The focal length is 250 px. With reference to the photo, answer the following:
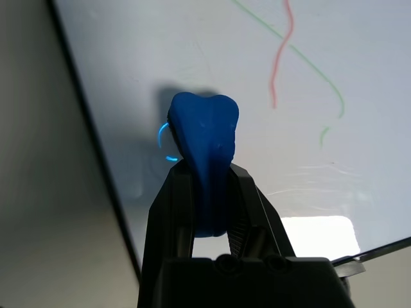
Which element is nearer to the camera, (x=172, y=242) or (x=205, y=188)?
(x=172, y=242)

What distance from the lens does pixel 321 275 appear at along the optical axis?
0.064m

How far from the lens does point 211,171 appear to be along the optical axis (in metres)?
0.125

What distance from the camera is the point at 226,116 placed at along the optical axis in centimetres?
13.3

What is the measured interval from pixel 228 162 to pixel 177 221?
0.049m

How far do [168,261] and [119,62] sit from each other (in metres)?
0.130

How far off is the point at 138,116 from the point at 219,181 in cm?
7.3

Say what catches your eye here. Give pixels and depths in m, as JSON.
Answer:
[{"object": "eraser", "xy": [203, 137], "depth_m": 0.128}]

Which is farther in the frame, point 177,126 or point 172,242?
point 177,126

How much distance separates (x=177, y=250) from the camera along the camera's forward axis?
0.080 m

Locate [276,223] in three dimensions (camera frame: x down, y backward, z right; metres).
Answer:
(0.026, -0.092, 0.027)

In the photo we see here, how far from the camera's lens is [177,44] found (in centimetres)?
15.8

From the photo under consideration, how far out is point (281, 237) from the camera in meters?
0.087

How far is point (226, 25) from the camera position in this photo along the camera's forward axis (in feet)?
0.528

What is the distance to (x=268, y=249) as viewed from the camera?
0.087 meters

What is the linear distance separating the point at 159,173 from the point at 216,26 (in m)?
0.102

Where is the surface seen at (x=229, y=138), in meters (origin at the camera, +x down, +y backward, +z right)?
(-0.008, -0.131, 0.014)

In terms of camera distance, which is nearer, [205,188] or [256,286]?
[256,286]
